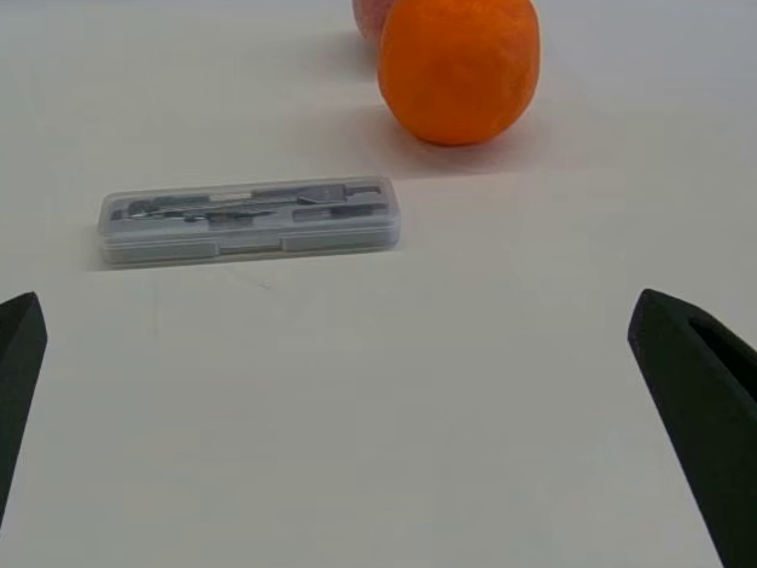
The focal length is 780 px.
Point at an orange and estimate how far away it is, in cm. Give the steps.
Location: (463, 28)
Edges: (378, 59), (539, 59)
Size in pixels = 539 - 378 = 161 px
True size ≈ 7.3 cm
Depth = focal length · true size / size in pixels = 780 · 7.3 / 161 = 35.4 cm
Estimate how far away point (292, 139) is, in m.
0.40
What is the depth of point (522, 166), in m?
0.37
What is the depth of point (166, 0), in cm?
54.6
